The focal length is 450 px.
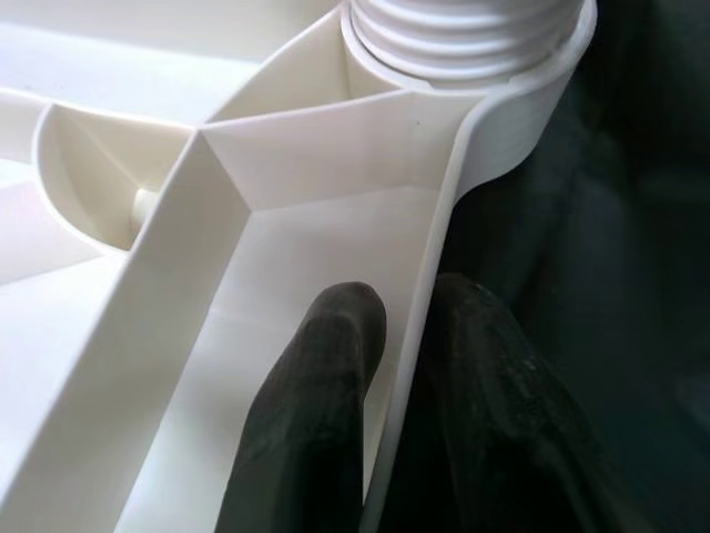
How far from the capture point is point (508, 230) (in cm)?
12.6

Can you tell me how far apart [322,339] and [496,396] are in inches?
1.04

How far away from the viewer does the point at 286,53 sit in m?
0.14

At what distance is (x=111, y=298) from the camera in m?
0.10

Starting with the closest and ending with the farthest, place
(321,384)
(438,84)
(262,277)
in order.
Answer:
(321,384) < (438,84) < (262,277)

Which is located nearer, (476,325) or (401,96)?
(476,325)

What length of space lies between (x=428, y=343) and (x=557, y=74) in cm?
7.3

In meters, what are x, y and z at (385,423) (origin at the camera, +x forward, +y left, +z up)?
(0.068, -0.004, -0.024)

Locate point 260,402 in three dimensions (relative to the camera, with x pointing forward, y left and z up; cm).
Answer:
(6.7, 1.5, -2.0)

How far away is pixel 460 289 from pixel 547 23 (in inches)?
2.20

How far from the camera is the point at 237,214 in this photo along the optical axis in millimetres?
139

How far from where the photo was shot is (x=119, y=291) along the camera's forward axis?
0.10 m

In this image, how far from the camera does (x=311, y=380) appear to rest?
0.205 ft

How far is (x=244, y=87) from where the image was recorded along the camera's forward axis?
0.436ft

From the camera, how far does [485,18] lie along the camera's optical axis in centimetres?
8.6

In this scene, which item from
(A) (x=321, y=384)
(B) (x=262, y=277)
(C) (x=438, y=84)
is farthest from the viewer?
(B) (x=262, y=277)

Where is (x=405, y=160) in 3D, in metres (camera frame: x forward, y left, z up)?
(0.120, -0.013, 0.028)

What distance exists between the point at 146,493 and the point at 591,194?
0.14 meters

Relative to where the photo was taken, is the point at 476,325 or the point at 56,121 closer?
the point at 476,325

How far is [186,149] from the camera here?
0.12 metres

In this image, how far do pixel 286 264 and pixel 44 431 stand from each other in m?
0.07

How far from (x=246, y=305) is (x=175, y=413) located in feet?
0.12

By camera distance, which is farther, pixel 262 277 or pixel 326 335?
pixel 262 277
